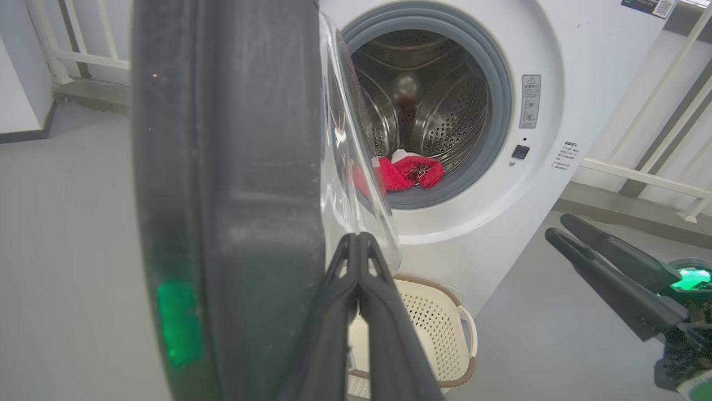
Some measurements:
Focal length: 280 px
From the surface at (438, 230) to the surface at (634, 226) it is 1.38 m.
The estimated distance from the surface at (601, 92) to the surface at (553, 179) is 0.14 m.
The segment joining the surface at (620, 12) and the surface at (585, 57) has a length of 0.06 m.
